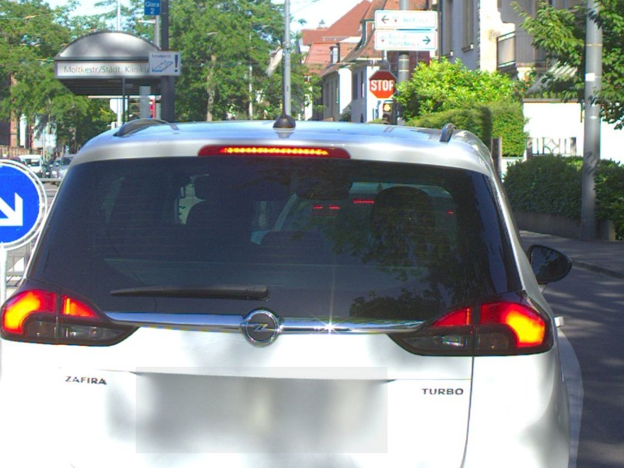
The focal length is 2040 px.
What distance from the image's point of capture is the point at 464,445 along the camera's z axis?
5867 mm

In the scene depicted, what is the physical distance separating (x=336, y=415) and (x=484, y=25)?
6507 cm

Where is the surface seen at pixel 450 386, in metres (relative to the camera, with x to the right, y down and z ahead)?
(0.39, 0.43, 5.84)

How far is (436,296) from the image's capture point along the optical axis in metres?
5.75

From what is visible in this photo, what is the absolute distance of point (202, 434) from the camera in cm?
597

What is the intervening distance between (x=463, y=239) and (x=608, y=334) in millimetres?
12401

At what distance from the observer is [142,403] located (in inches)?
232

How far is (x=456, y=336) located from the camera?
5881 mm

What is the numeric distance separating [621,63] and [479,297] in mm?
29565

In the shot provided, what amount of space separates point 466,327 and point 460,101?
171 feet

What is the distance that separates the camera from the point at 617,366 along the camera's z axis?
1542cm

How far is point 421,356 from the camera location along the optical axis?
582cm

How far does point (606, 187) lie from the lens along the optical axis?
34707mm

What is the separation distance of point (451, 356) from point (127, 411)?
95cm

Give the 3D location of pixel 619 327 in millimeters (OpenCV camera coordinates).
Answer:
(2823, 854, 18832)

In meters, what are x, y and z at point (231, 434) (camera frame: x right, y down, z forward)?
(-0.23, 0.58, 5.96)

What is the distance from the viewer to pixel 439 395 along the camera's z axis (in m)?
5.80

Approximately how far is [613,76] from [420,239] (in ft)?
96.0
